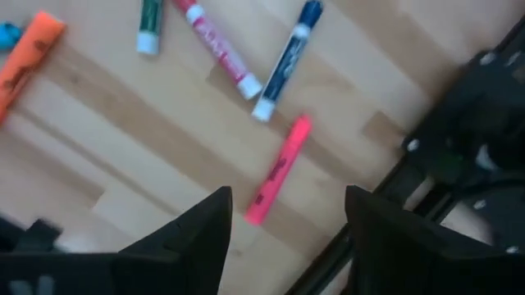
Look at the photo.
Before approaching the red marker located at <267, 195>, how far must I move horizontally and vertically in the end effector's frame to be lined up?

Move 0.7 cm left and 8.2 cm down.

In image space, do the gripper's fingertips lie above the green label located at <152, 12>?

No.

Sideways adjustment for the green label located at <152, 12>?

It's 10.6 cm left.

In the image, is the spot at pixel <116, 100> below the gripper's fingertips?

No.

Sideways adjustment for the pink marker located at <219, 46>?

It's 5.0 cm left.

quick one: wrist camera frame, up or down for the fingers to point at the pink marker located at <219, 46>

Should be up.

